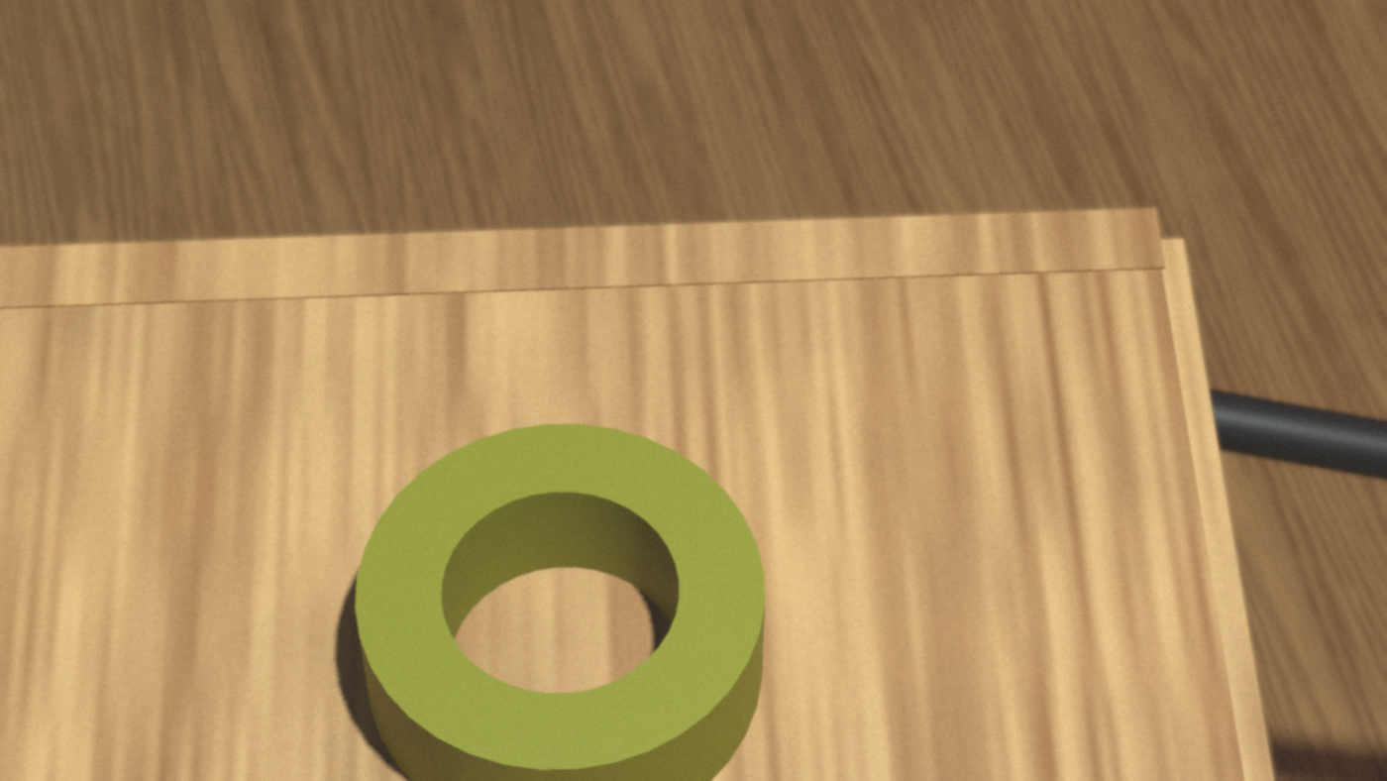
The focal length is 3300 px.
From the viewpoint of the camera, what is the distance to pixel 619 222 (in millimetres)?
997

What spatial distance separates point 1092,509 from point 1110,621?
0.062 ft

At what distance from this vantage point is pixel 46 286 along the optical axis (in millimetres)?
496

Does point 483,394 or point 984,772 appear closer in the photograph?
point 984,772

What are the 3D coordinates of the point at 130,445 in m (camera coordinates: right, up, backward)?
(-0.082, -0.008, -0.480)

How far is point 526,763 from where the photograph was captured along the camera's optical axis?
427 mm

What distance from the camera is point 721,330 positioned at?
492 millimetres

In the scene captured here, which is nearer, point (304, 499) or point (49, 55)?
point (304, 499)

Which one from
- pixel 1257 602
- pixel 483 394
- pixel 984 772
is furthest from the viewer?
pixel 1257 602

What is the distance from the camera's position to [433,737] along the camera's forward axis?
1.410ft

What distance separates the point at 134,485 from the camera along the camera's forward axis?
47.5 cm

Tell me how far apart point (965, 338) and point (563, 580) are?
73mm

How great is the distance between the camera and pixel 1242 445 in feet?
2.115

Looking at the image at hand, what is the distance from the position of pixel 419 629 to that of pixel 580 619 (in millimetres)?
31

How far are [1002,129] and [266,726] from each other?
601 millimetres

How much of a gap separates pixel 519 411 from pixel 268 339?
40mm

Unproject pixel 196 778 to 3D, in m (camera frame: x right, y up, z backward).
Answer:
(-0.067, -0.053, -0.447)

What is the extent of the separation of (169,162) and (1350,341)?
1.184ft

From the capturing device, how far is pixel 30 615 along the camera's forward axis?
0.462 meters

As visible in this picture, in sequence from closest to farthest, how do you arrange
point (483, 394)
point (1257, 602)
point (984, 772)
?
point (984, 772), point (483, 394), point (1257, 602)

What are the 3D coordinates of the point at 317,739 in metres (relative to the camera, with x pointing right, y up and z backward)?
(-0.051, -0.048, -0.451)

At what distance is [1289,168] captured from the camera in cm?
101.0
